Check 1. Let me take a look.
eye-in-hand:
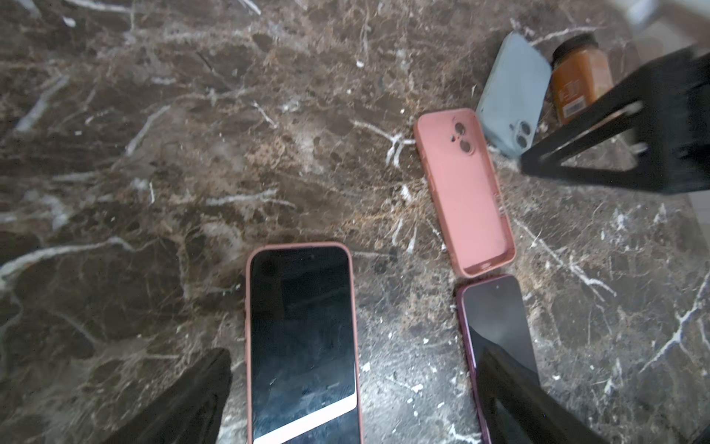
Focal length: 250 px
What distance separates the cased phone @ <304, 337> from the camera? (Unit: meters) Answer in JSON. {"value_m": 0.170}
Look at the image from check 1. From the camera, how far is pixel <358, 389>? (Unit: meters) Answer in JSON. {"value_m": 0.178}
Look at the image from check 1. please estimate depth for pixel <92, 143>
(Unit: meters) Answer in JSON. {"value_m": 0.158}
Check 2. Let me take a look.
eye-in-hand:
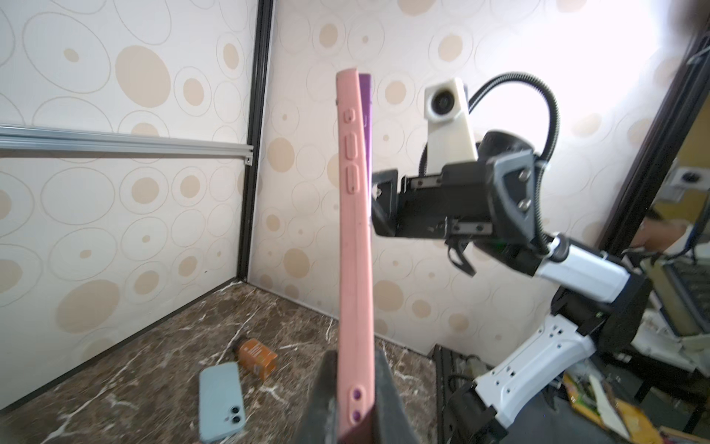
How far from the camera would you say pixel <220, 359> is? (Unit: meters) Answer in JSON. {"value_m": 0.581}
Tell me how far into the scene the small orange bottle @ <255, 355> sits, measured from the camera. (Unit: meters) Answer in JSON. {"value_m": 0.557}
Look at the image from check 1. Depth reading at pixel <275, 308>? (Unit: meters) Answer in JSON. {"value_m": 0.167}
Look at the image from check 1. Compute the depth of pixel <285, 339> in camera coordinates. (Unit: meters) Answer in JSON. {"value_m": 0.166}
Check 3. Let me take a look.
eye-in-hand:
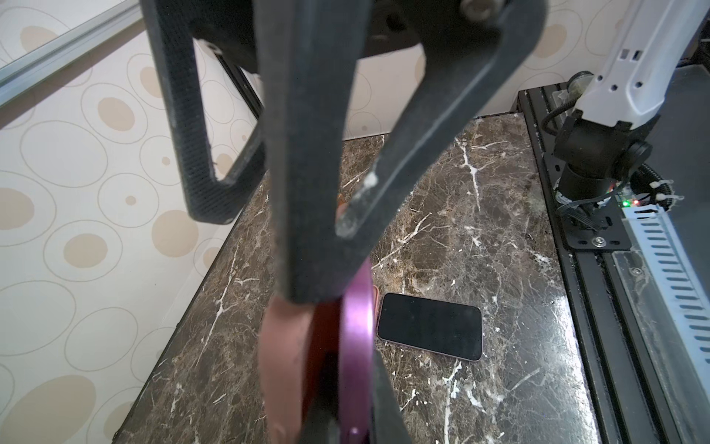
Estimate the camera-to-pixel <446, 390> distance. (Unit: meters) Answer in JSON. {"value_m": 0.324}
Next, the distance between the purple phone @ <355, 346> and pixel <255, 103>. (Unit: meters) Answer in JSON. {"value_m": 0.869}
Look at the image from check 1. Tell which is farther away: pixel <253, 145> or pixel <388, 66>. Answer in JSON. {"value": "pixel <388, 66>"}
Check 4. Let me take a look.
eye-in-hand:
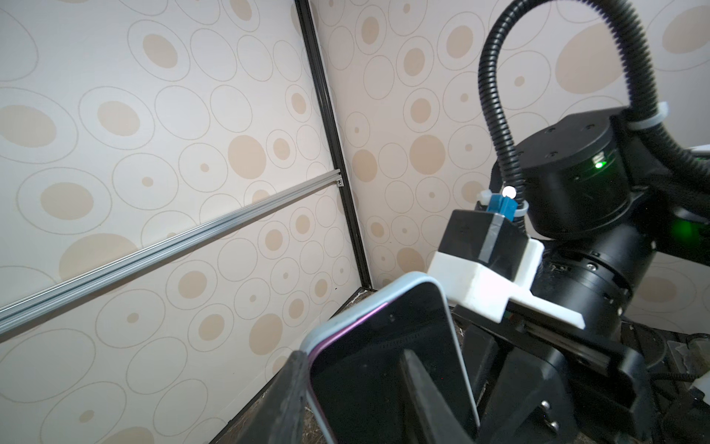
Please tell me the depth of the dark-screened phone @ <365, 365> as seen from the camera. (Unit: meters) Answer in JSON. {"value_m": 0.106}
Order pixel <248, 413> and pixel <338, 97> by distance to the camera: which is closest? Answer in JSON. {"value": "pixel <248, 413>"}
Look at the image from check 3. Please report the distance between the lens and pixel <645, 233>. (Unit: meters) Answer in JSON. {"value_m": 0.343}
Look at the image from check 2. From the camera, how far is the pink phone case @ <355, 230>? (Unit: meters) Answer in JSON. {"value_m": 0.084}
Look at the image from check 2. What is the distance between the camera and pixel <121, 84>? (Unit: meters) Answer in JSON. {"value_m": 0.480}
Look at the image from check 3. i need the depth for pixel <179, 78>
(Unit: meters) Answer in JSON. {"value_m": 0.076}
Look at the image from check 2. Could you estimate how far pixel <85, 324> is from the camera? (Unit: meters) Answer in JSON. {"value_m": 0.525}
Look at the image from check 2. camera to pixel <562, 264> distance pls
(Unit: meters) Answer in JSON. {"value_m": 0.337}
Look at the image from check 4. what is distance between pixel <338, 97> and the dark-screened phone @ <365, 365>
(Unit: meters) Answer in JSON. {"value_m": 0.856}
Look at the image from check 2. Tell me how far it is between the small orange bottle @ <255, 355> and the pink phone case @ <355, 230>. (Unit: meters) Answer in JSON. {"value_m": 0.589}
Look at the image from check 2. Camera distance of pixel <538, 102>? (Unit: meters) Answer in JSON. {"value_m": 0.593}
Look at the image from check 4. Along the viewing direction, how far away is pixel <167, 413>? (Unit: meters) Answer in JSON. {"value_m": 0.531}
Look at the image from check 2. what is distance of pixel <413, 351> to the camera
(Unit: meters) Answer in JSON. {"value_m": 0.732}
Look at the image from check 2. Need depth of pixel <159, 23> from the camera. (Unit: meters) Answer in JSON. {"value_m": 0.513}
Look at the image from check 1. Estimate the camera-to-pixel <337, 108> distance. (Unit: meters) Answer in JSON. {"value_m": 0.219}
